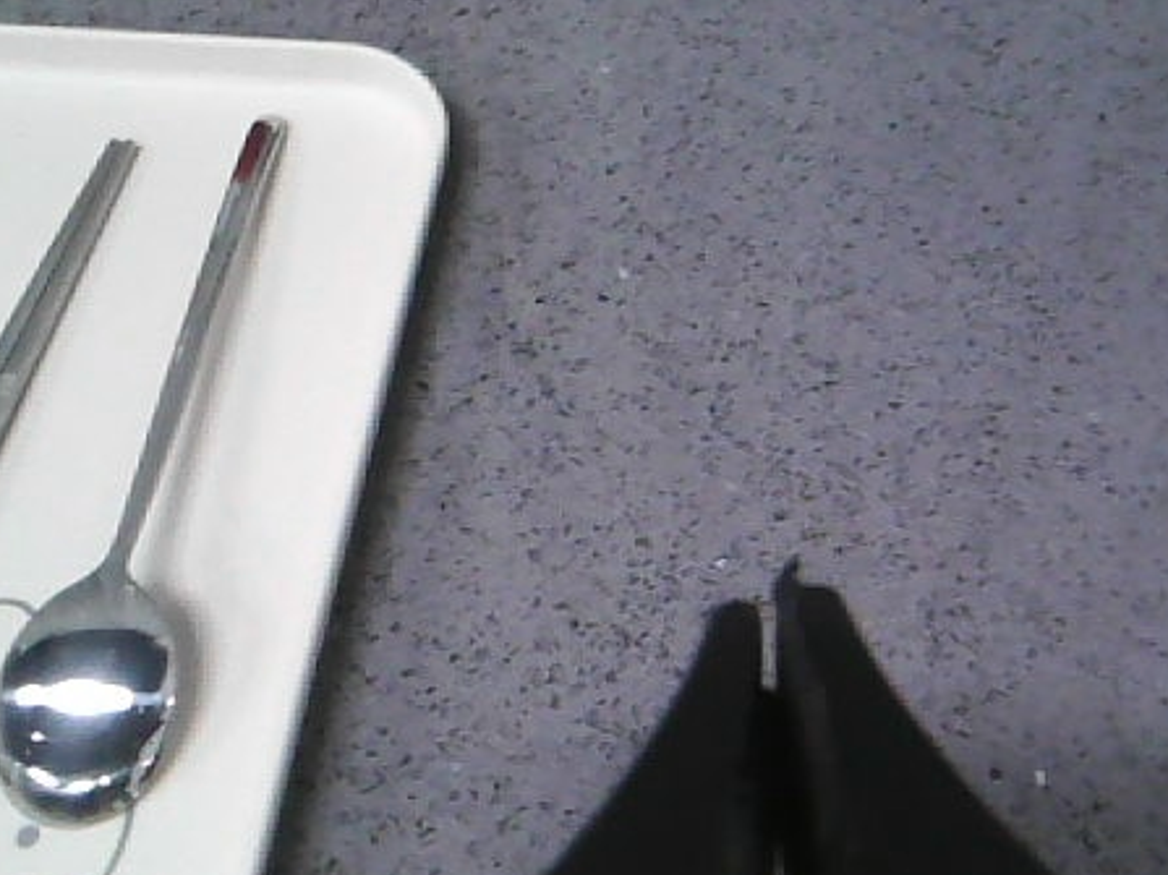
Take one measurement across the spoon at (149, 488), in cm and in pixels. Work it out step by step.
Real size ≈ 18.2 cm
Edges: (47, 821), (263, 119)
Size in the image = √((263 - 47)² + (821 - 119)²) = 734 px
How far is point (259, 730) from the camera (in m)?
0.27
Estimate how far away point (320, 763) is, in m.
0.27
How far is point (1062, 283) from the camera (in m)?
0.33
